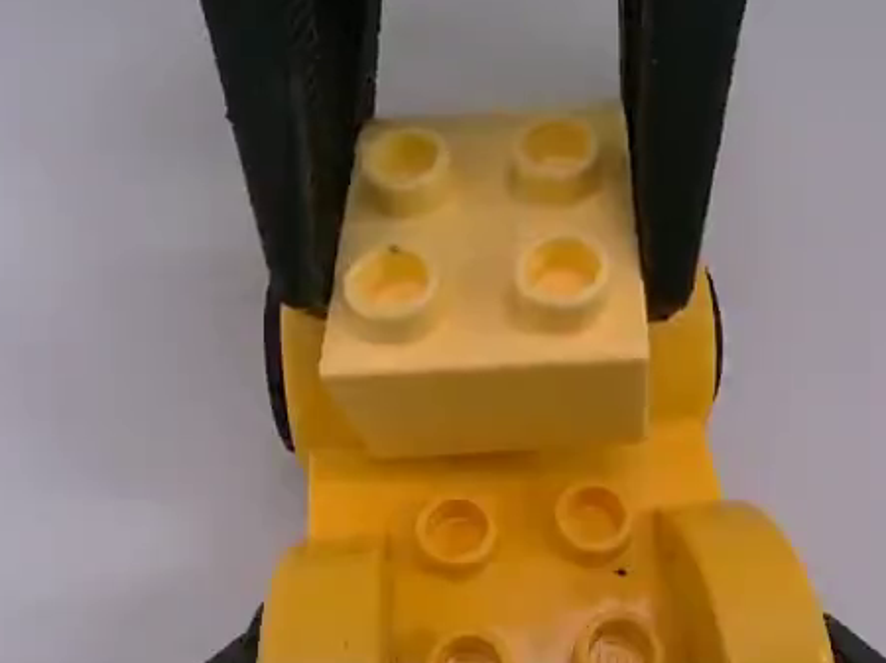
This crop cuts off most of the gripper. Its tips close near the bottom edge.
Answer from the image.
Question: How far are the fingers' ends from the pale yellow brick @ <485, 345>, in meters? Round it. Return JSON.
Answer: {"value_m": 0.04}

